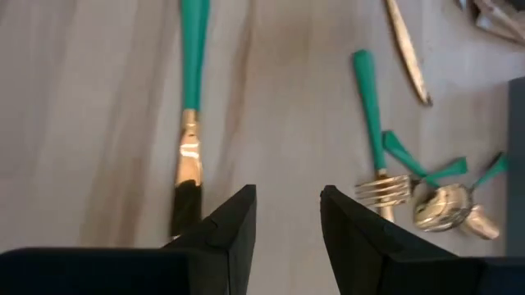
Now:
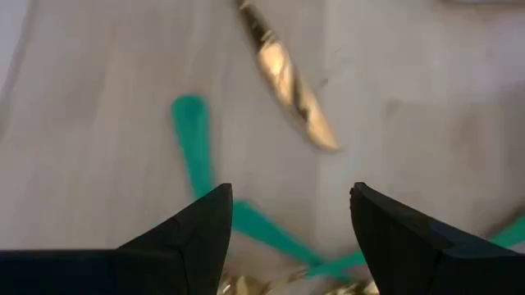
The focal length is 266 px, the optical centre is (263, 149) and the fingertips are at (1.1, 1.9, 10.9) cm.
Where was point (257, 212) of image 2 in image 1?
[397, 139]
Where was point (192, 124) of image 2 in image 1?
[364, 69]
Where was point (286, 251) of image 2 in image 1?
[409, 166]
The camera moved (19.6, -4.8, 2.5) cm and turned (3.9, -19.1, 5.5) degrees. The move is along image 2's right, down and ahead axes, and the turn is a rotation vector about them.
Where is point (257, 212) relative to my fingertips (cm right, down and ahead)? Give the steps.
Match in image 1: (397, 139)
Lens distortion: small
Corrected for the turn = (397, 139) rotated by (-3.9, 19.1, -5.5) degrees = (535, 136)
Parallax in x = 535 - 257 = 278 px
Pixels from centre = 535 - 263 = 272 px
Depth = (focal length * move right - pixels from centre * move ahead) / parallax = (266 * 19.6 - 272 * 2.5) / 278 = (5213.6 - 680) / 278 = 4533.6 / 278 = 16.3 cm
Right of the camera = (x - centre x) * depth / focal length = (257 - 263) * 16.3 / 266 = -0.4 cm
Down from the camera = (y - centre y) * depth / focal length = (212 - 149) * 16.3 / 266 = 3.9 cm
From the fingertips = (right, down, depth) - fingertips = (-0.4, 3.9, 16.3) - (1.1, 1.9, 10.9) = (-1.5, 2.0, 5.4) cm
Between the fingers? no
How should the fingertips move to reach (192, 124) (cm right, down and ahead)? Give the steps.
Match in image 1: (364, 69)
Lens distortion: small
Corrected for the turn = (364, 69) rotated by (-3.9, 19.1, -5.5) degrees = (471, 58)
Parallax in x = 471 - 192 = 279 px
Pixels from centre = 471 - 263 = 208 px
Depth = (focal length * move right - pixels from centre * move ahead) / parallax = (266 * 19.6 - 208 * 2.5) / 279 = (5213.6 - 520) / 279 = 4693.6 / 279 = 16.8 cm
Right of the camera = (x - centre x) * depth / focal length = (192 - 263) * 16.8 / 266 = -4.5 cm
Down from the camera = (y - centre y) * depth / focal length = (124 - 149) * 16.8 / 266 = -1.6 cm
From the fingertips = (right, down, depth) - fingertips = (-4.5, -1.6, 16.8) - (1.1, 1.9, 10.9) = (-5.6, -3.5, 5.9) cm
Between the fingers? no
